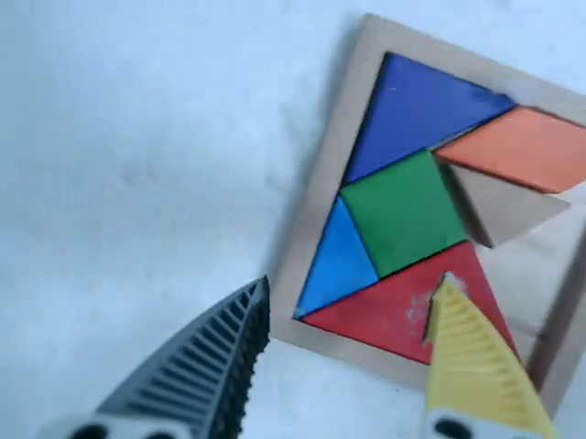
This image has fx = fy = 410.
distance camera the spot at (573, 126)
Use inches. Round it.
6

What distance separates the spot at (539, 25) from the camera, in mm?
155

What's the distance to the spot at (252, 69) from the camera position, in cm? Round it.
15

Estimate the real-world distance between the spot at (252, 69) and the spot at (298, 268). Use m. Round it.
0.08

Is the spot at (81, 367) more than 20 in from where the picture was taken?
no

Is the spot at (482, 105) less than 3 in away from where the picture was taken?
no

